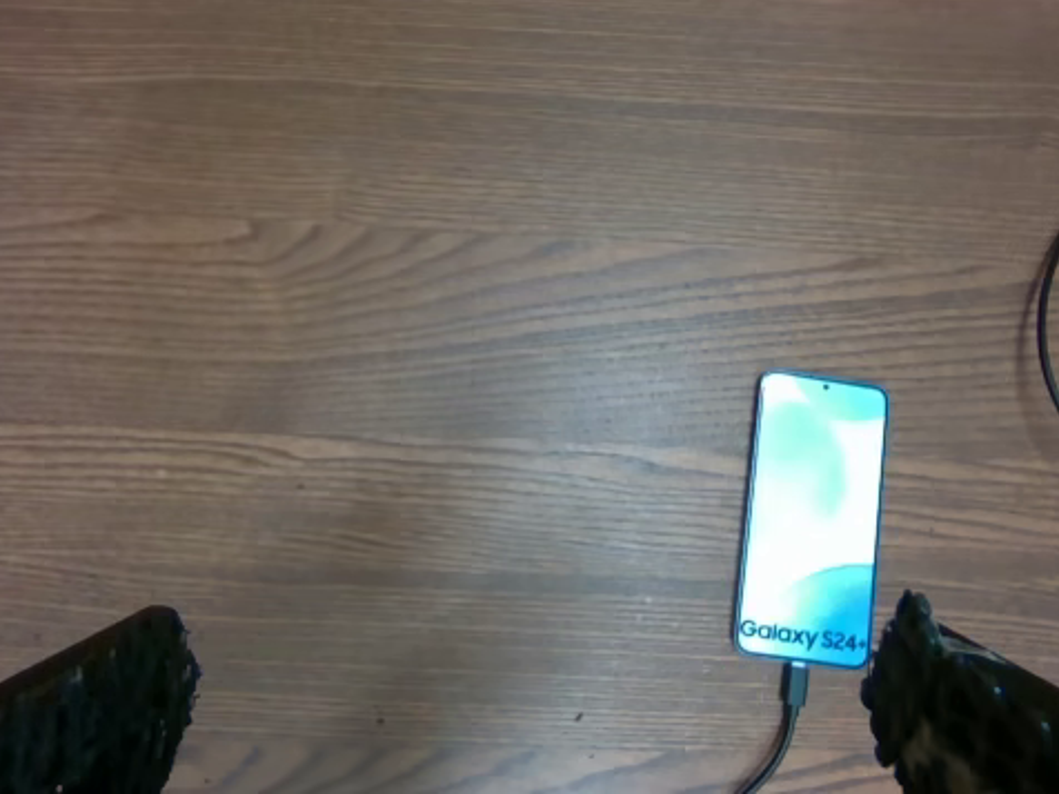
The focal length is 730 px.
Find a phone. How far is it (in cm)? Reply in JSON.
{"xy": [806, 581], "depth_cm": 39.6}
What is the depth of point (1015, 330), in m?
0.44
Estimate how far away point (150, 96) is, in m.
0.42
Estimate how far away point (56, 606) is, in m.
0.37
